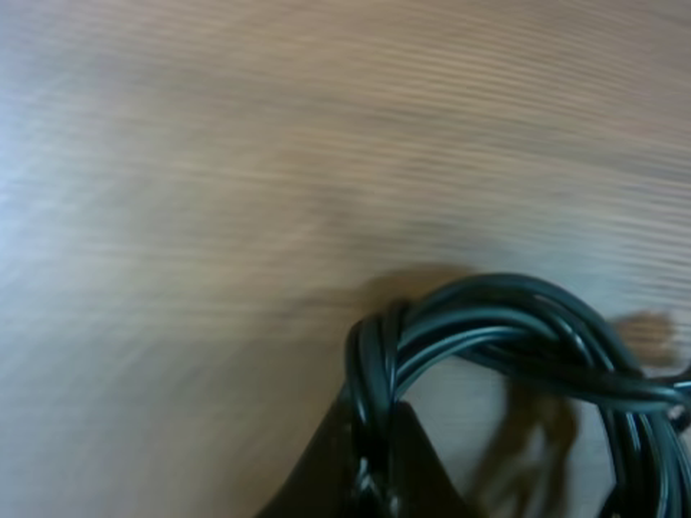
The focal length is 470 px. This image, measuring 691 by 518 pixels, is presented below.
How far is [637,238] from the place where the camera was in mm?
136

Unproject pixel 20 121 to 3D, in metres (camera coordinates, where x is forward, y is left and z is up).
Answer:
(0.101, 0.068, 0.029)

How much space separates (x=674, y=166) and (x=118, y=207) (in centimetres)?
15.8

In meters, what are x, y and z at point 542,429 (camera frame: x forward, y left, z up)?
(0.124, -0.054, -0.047)

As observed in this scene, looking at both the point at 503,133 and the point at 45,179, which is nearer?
the point at 45,179

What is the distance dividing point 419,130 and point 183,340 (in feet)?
0.254

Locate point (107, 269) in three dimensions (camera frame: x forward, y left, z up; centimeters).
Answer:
(10.4, 5.2, -0.2)

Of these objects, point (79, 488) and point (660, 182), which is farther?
point (660, 182)

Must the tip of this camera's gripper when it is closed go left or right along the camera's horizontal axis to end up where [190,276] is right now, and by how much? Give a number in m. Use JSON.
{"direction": "left", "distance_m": 0.040}

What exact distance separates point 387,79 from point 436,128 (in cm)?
1.8

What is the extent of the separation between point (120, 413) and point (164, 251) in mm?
37

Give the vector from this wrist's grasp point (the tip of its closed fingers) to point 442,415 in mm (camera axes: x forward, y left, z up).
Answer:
(23, -20, -6)

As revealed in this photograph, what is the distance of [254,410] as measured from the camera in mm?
111

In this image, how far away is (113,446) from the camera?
104 millimetres

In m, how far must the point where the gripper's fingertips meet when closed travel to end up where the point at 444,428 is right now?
0.032

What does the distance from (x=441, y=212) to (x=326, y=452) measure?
0.235 feet

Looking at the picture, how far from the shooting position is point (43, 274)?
0.102 m

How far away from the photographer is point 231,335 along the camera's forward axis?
0.360ft

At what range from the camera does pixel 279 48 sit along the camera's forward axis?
0.113 metres

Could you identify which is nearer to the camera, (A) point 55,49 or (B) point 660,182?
(A) point 55,49

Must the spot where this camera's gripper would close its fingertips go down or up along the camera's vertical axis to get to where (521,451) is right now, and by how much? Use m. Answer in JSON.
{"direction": "down", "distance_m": 0.018}

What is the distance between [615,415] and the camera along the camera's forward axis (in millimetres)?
116

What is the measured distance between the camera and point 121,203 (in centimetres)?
10.5

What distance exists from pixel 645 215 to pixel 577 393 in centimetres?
6.5

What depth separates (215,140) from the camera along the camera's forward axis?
0.360 ft
